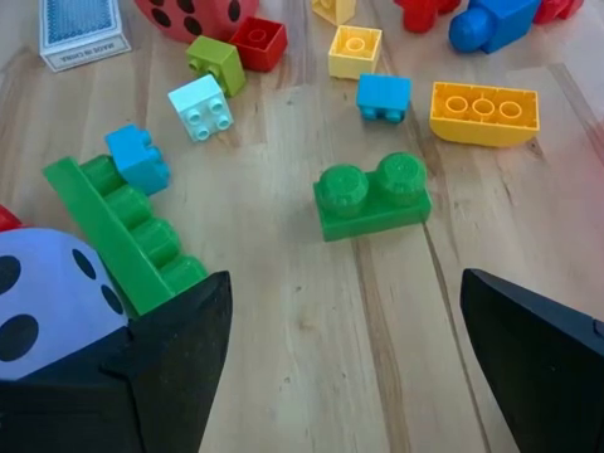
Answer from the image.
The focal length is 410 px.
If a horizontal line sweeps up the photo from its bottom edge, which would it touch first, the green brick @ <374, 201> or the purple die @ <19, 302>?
the purple die
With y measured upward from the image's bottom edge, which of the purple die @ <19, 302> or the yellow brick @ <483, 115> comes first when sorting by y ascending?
the purple die
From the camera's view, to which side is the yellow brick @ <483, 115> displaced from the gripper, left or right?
right
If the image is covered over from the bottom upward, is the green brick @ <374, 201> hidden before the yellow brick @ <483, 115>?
yes
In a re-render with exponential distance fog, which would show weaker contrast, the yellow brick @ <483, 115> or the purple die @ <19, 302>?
the yellow brick
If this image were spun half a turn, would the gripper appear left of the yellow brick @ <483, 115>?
no
